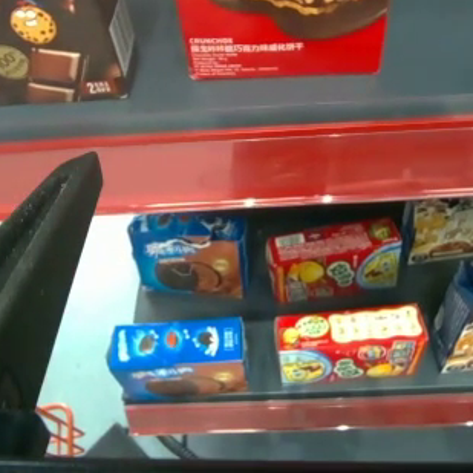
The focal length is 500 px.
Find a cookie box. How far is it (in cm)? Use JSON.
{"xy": [352, 343], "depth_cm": 42.8}
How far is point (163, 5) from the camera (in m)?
0.274
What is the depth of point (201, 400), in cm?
47.3
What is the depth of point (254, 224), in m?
0.545
